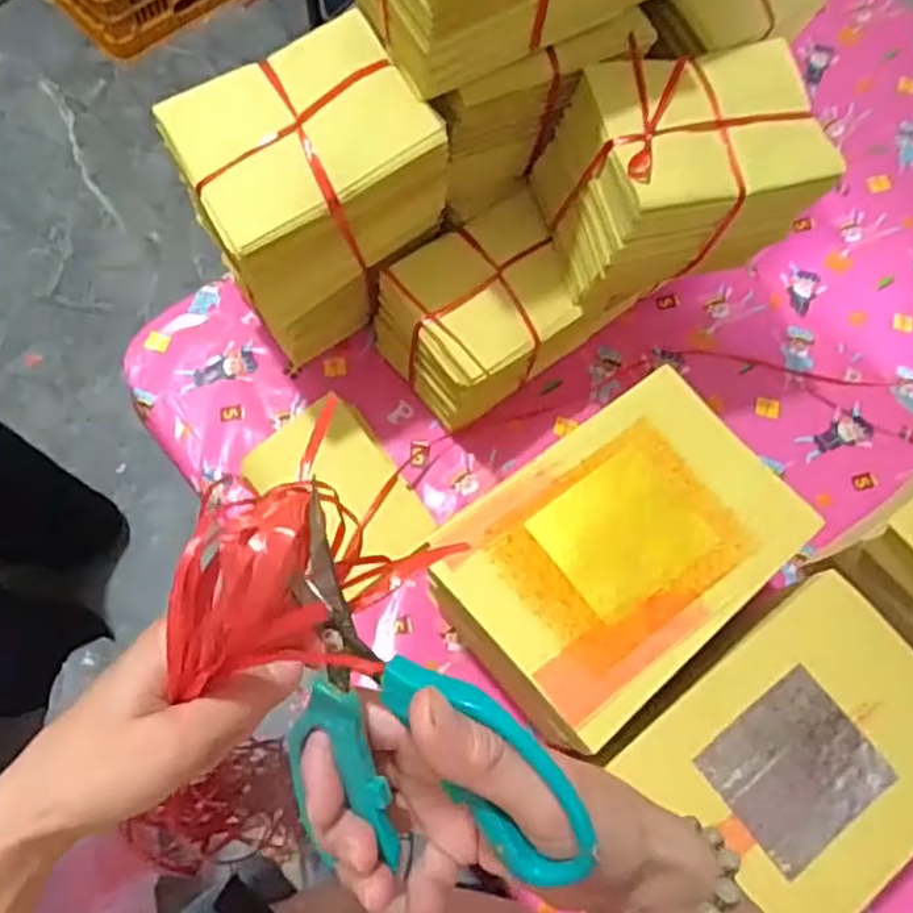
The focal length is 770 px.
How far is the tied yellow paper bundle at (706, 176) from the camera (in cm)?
58.6
